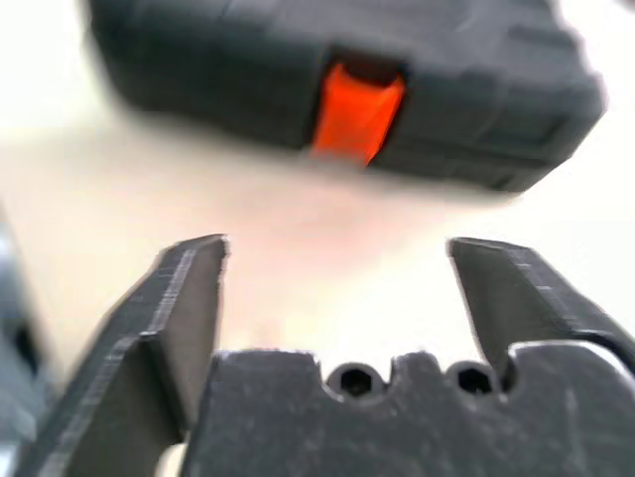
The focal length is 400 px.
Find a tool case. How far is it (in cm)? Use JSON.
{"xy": [466, 89], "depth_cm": 16.1}
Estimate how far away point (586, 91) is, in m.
0.168
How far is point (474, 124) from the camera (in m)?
0.172
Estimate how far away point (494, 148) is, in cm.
18.1
